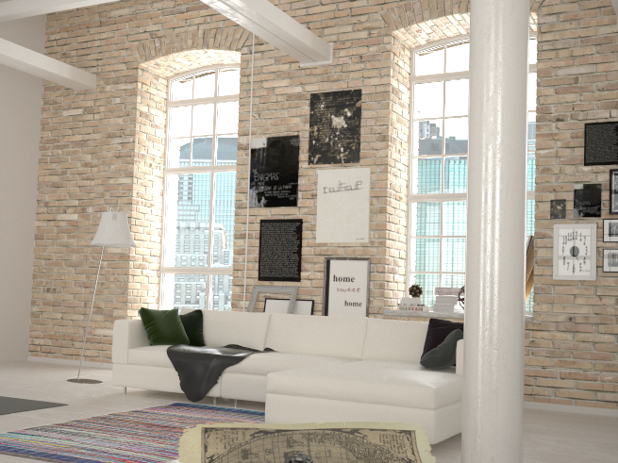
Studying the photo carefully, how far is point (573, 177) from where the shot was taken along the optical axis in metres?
8.03

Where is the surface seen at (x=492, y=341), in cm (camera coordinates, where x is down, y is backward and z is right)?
(44, -344, 72)

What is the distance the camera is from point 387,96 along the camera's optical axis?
8.84m

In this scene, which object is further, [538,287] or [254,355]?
[538,287]

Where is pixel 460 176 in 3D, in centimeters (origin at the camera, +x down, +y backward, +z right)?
(-58, -917, 160)

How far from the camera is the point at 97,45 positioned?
34.5 ft

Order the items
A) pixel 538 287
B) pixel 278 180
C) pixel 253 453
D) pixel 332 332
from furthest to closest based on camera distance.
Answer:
pixel 278 180, pixel 538 287, pixel 332 332, pixel 253 453

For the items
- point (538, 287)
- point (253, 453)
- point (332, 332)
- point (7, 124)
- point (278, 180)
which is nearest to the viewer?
point (253, 453)

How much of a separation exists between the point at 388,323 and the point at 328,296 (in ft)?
5.59

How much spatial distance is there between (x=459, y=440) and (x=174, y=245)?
5639 millimetres

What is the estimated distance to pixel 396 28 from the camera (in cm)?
887

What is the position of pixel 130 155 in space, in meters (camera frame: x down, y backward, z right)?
(-0.94, -10.14, -2.18)

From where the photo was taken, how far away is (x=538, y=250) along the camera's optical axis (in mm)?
8094

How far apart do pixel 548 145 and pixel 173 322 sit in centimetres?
386

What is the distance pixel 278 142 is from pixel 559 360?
143 inches

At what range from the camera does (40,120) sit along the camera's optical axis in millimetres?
10795

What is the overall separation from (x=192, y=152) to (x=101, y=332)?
2534 mm

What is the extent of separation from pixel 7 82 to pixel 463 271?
5.98 metres

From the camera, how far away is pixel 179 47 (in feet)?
32.7

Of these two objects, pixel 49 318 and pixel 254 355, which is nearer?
pixel 254 355

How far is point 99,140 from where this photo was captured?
34.0 ft

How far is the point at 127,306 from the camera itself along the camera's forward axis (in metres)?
9.97

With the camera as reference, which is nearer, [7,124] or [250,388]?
[250,388]
